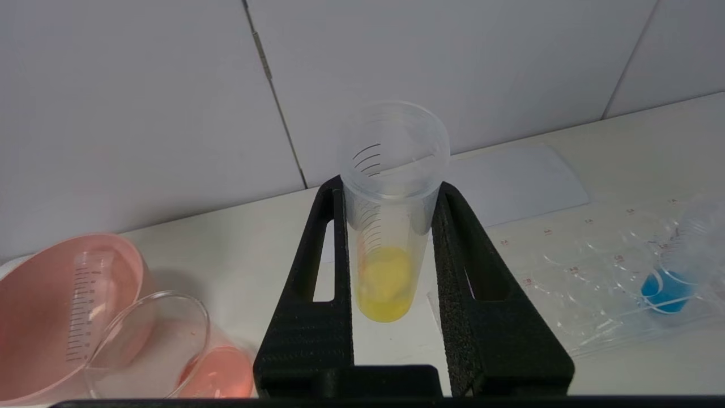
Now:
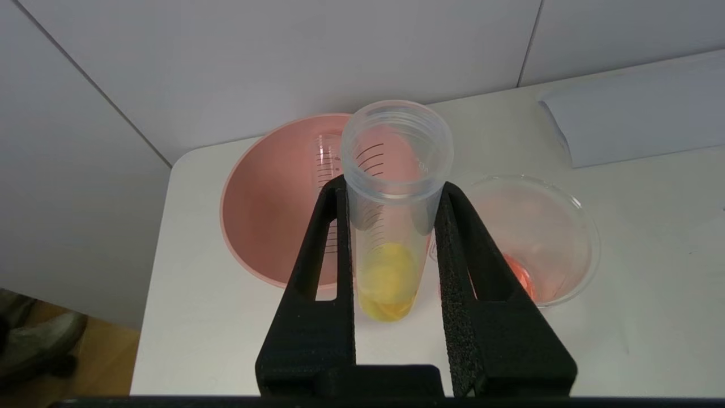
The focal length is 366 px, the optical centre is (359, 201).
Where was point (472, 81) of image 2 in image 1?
[259, 188]
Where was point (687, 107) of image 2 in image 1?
hidden
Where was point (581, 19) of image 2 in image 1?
[329, 138]
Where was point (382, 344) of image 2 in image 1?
out of view
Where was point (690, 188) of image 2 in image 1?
hidden
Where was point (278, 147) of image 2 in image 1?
[49, 263]
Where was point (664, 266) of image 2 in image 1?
[367, 353]
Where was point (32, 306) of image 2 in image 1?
out of view
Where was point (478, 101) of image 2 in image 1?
[267, 204]
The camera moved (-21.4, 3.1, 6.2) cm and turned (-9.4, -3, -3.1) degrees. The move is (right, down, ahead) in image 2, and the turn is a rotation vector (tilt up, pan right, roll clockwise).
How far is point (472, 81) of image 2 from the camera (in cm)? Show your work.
Match in image 1: (259, 188)
Lens distortion: small
Corrected for the turn = (259, 188) rotated by (9.4, 3, 3.1) degrees = (280, 123)
Parallax in x = 280 - 472 = -192 px
Pixels from centre = 280 - 359 = -79 px
Depth = (focal length * move right - pixels from centre * move ahead) / parallax = (366 * (-21.4) - (-79) * 6.2) / (-192) = (-7832.4 - (-489.8)) / (-192) = -7342.6 / (-192) = 38.2 cm
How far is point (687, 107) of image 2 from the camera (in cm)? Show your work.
Match in image 1: hidden, so can't triangulate
Depth ≈ 34.4 cm
